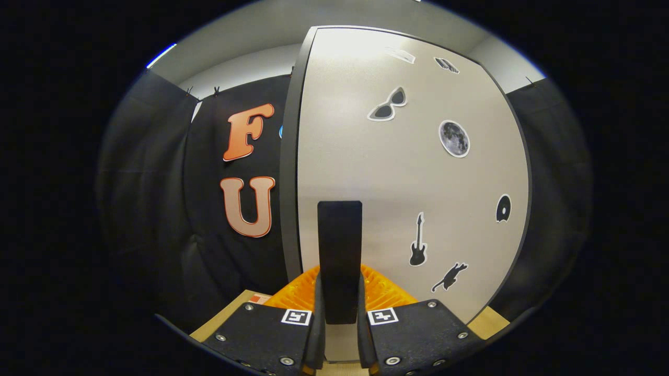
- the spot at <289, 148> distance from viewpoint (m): 0.14
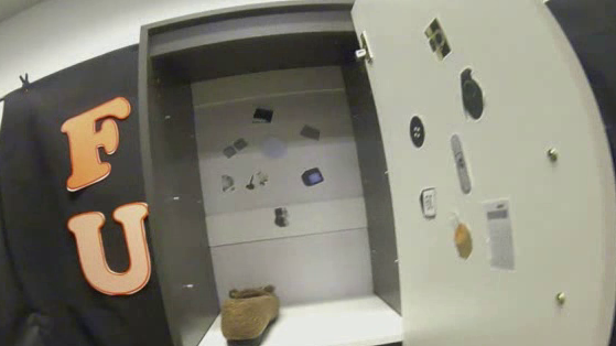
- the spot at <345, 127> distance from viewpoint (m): 0.80
